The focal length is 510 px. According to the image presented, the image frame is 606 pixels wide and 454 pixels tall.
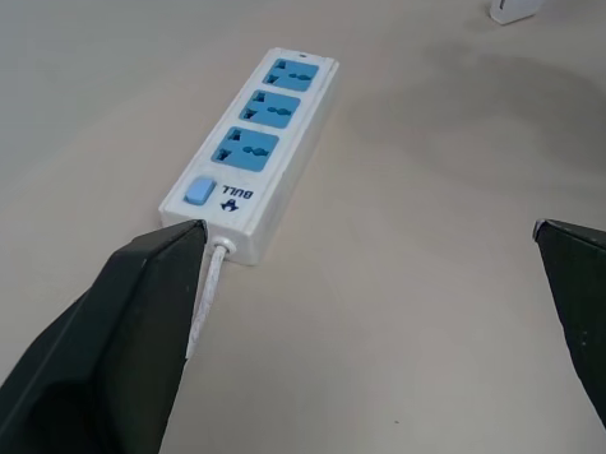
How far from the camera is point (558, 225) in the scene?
0.09 meters

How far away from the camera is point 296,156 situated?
0.30 metres

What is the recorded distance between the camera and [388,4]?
0.46 meters

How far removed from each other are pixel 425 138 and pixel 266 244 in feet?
0.46

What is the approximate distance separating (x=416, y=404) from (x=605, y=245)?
0.585ft

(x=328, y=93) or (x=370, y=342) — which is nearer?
(x=370, y=342)

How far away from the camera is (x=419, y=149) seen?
0.34 metres

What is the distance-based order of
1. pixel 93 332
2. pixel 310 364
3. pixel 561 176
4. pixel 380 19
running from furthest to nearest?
1. pixel 380 19
2. pixel 561 176
3. pixel 310 364
4. pixel 93 332

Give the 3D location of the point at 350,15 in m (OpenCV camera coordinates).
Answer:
(0.043, -0.190, 0.441)

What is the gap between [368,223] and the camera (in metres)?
0.30

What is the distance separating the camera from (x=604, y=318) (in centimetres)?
7.8

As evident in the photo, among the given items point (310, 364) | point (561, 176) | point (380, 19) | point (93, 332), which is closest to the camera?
point (93, 332)

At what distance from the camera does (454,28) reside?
433 mm

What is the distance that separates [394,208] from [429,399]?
115 millimetres

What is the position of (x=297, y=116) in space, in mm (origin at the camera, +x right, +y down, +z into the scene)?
(-3, -67, 304)

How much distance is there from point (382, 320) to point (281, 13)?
0.999 ft

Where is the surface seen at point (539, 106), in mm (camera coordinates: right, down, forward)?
(178, -91, 367)

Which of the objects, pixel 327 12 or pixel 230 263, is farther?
pixel 327 12

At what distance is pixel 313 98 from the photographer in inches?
12.44

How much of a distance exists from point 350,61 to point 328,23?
0.193ft

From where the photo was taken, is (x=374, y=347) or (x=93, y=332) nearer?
(x=93, y=332)

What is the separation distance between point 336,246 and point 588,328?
20.7cm

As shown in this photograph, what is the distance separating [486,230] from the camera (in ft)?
0.97
